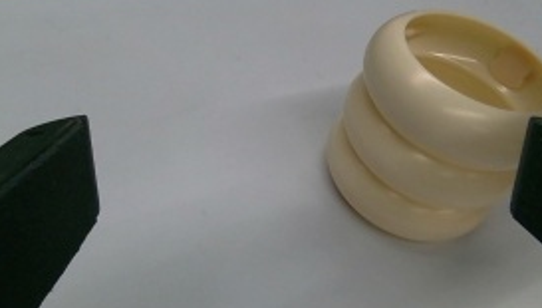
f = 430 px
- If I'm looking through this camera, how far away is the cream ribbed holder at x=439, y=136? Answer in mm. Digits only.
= 188
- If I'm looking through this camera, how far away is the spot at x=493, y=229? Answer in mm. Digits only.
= 269
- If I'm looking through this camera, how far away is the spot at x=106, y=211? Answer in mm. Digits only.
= 226
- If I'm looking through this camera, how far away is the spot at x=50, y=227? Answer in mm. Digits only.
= 74
